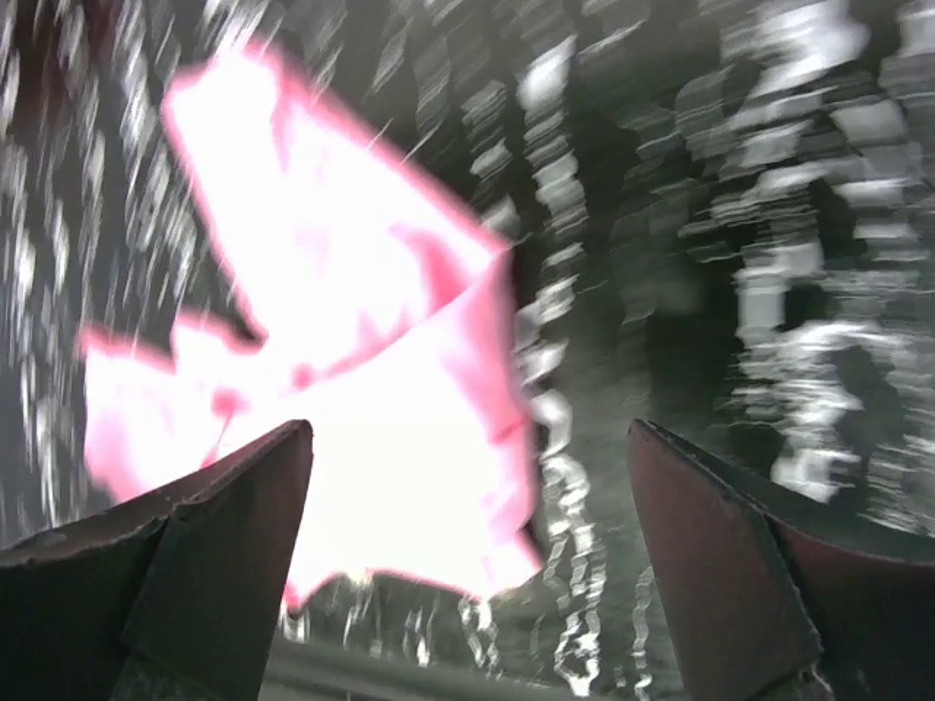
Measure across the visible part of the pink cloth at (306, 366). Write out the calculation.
Physical span: about 35.3 cm
Edge pixels: (293, 73), (316, 589)
Apparent span = sqrt((316 - 293)^2 + (589 - 73)^2) = 517 px
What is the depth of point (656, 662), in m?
0.316
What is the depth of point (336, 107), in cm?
36.2
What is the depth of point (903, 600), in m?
0.054
